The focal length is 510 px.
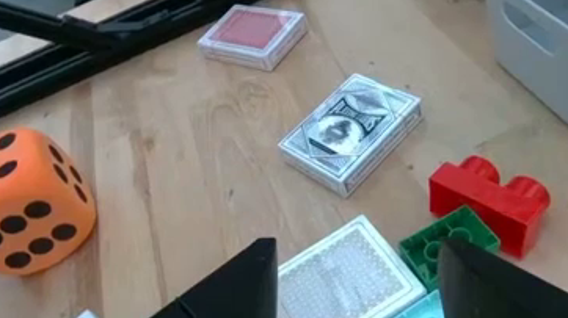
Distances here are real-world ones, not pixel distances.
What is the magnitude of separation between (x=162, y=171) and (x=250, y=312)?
1.199 ft

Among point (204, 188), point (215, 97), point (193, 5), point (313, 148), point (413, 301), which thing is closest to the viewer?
point (413, 301)

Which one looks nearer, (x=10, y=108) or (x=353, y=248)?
(x=353, y=248)

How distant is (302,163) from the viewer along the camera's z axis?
364 millimetres

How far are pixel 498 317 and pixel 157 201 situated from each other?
1.168 feet

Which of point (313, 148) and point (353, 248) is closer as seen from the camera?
point (353, 248)

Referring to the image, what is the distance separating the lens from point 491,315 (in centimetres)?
7.8

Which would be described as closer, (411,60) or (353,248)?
(353,248)

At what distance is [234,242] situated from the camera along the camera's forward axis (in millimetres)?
356

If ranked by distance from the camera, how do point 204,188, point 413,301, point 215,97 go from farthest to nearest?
point 215,97, point 204,188, point 413,301

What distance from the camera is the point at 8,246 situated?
1.193ft

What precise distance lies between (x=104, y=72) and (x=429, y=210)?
398 mm

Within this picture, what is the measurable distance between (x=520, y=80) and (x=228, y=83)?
25.4 cm

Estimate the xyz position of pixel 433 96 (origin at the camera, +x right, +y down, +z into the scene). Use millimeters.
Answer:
(117, -49, 389)

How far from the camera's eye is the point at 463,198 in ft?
0.94

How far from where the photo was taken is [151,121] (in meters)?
0.48

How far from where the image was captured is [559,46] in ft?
0.99

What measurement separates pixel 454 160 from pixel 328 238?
10.6 centimetres

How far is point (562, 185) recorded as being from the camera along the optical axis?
304mm

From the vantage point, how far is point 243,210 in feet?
1.22

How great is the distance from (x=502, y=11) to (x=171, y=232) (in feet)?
0.96

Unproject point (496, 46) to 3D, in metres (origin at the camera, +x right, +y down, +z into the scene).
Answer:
(0.165, -0.088, 0.385)

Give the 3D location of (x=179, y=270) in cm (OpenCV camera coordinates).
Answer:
(-7.2, 7.8, 35.5)
